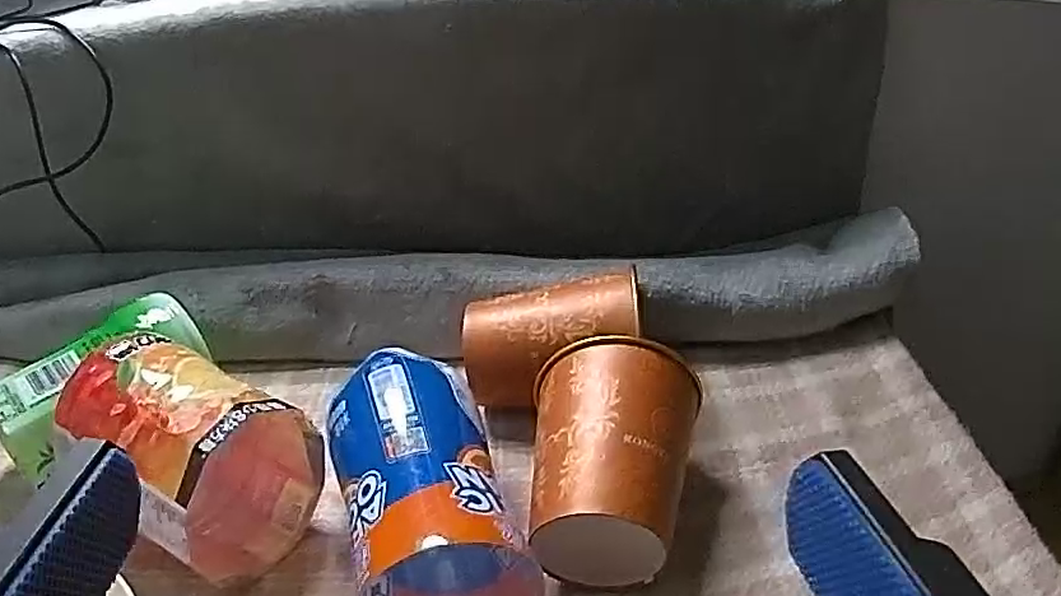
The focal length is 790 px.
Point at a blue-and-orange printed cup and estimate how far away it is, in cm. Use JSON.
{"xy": [434, 518], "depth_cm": 24.0}
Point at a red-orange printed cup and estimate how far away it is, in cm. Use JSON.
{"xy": [210, 482], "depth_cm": 26.0}
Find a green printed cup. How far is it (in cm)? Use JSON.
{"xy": [31, 405], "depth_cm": 32.2}
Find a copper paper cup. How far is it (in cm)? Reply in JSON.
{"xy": [610, 457], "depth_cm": 26.9}
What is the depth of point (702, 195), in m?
0.45
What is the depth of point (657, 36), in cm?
41.0
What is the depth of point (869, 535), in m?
0.08
